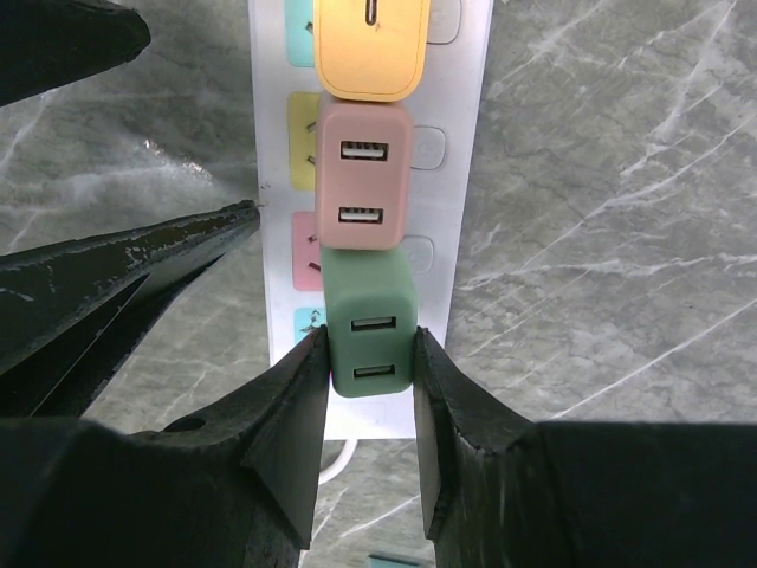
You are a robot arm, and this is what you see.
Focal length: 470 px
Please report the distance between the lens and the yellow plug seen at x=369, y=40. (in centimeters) 11.2 cm
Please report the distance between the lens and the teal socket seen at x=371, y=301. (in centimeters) 12.7 cm
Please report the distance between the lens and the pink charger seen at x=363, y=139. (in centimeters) 12.1 cm
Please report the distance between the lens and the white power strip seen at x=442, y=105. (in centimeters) 16.1 cm
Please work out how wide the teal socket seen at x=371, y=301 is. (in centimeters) 2.5 cm
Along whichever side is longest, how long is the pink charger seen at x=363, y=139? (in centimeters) 4.0 cm
